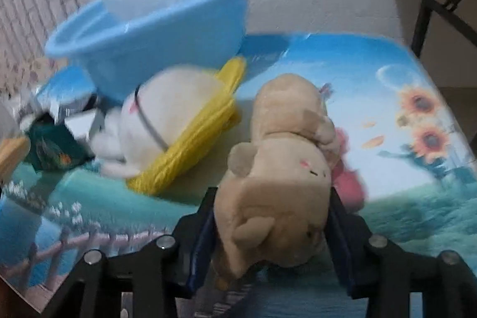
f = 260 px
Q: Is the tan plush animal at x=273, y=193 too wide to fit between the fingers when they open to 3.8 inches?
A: No.
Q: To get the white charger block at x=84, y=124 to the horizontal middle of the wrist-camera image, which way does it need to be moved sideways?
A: Right.
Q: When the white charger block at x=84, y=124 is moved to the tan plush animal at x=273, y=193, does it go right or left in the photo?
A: Right.
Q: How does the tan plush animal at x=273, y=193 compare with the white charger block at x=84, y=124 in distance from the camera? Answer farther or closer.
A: Closer.
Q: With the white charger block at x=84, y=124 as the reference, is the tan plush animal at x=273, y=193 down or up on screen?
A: Down.
